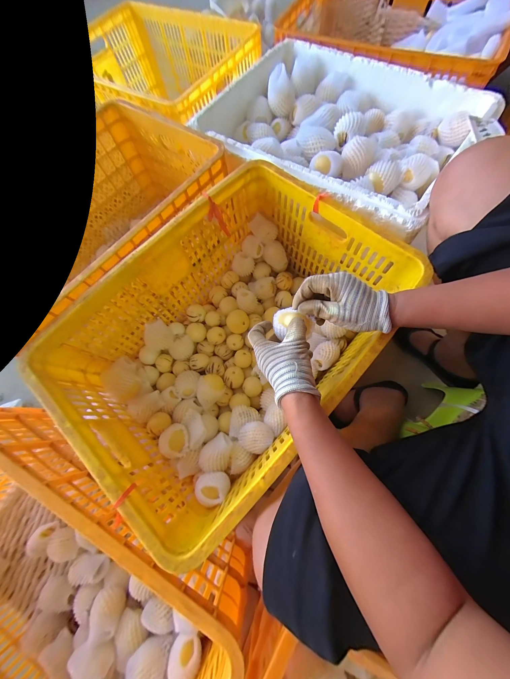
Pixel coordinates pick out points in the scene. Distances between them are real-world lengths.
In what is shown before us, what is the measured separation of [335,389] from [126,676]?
597 millimetres

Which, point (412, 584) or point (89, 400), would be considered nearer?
point (412, 584)

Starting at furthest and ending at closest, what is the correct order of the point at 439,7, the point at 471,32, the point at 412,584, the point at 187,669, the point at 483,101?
1. the point at 439,7
2. the point at 471,32
3. the point at 483,101
4. the point at 187,669
5. the point at 412,584

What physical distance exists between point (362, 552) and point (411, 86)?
915 millimetres

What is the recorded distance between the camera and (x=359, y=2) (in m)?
0.756

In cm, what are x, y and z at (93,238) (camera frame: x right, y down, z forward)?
(-52.1, -32.7, 74.7)

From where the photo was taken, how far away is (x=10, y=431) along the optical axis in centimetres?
41.7

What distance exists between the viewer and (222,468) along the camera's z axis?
452 millimetres

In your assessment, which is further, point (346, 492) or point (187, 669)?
point (187, 669)

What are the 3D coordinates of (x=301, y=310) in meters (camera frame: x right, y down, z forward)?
(0.067, -0.042, 0.335)

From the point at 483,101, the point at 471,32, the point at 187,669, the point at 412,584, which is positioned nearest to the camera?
the point at 412,584

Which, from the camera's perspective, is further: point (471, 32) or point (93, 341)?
point (471, 32)

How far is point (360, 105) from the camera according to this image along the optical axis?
0.616m

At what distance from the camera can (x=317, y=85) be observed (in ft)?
2.118

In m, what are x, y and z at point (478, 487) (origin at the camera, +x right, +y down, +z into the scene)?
(0.268, 0.177, 0.277)

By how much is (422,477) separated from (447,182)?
1.448 ft

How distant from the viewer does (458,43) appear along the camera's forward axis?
0.627 metres

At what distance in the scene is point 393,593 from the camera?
18.2 centimetres

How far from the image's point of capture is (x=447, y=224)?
1.204 ft

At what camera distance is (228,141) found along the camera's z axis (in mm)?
517

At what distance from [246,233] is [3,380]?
862 millimetres

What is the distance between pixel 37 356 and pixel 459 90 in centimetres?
103.7

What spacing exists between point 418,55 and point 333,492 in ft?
3.081
